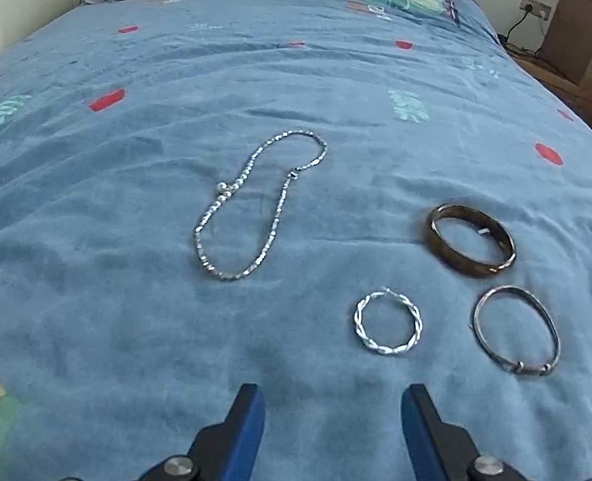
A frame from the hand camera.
Prompt: how far away is the surface at (433, 134) from the camera in this shot
Use centimeters. Answer in JSON.
Response: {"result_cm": 38.4}

Prompt: Check the photo: how much farther is the surface at (122, 247) than the surface at (549, 460)? Use centimeters. Answer in JSON.
Response: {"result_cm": 8.0}

Prompt: What's the 3D distance the surface at (169, 284) to the surface at (521, 185)? Use centimeters. Answer in JSON.
Response: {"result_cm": 33.9}

Prompt: From the camera's point of view, which is nearer: the surface at (524, 62) or the surface at (521, 185)? Answer in JSON.
Response: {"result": "surface at (521, 185)"}

Prompt: How far back from the lens is the surface at (169, 284)? Use centimeters. Answer in JSON.
Response: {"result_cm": 21.6}

Prompt: Camera-to-surface at (139, 467) range? Use centimeters. Answer in JSON.
Response: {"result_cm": 14.7}

Prompt: need distance the surface at (122, 247) to the surface at (139, 467)
Use centimeters. Answer in JSON.
Response: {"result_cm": 13.7}

